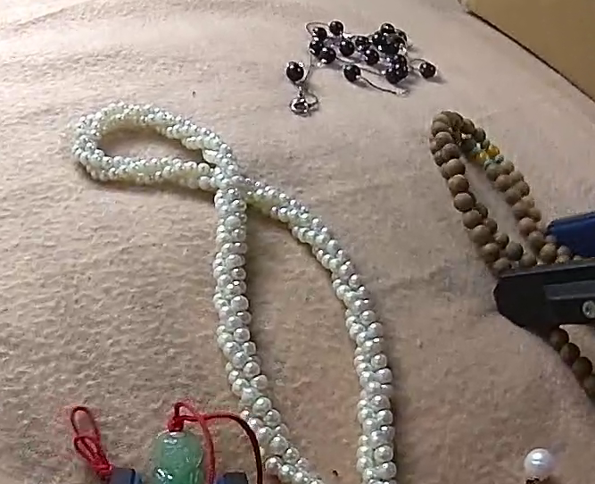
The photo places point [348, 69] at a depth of 237 mm.
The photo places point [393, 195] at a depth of 189 mm.
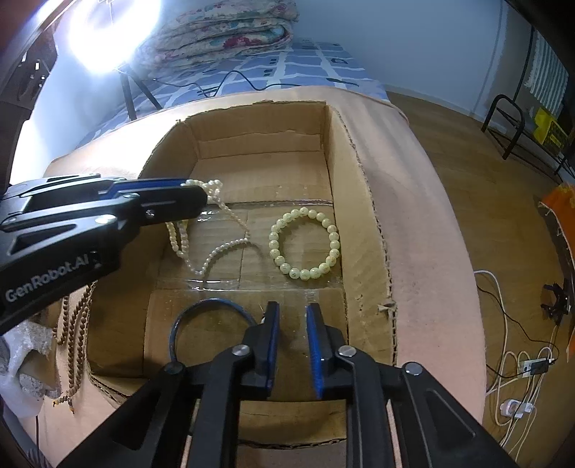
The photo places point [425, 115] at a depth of 964 mm.
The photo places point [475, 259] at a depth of 510 mm.
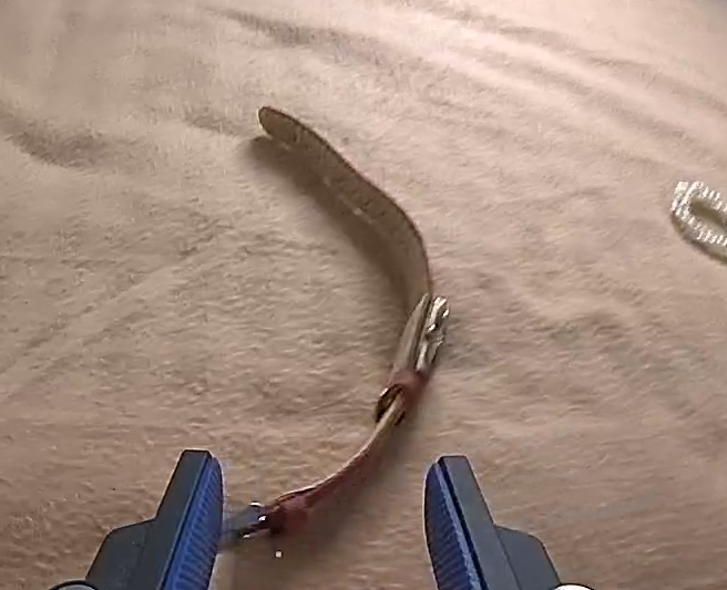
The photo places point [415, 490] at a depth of 189 mm.
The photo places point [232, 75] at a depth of 284 mm.
